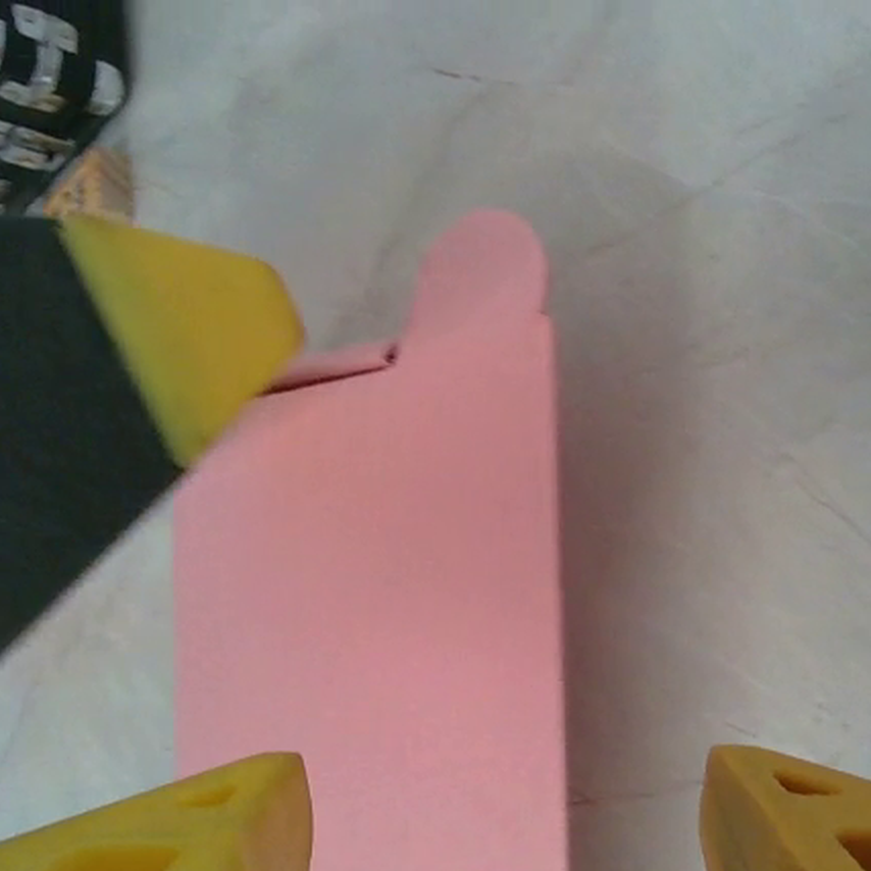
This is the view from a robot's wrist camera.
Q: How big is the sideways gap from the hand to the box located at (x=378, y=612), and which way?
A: Left: 2.7 centimetres
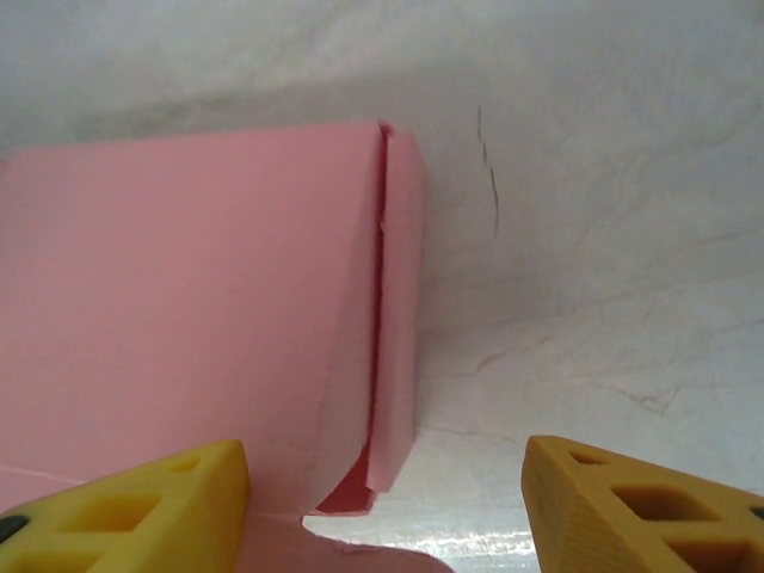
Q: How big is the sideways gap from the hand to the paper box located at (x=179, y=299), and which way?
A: Left: 5.3 centimetres
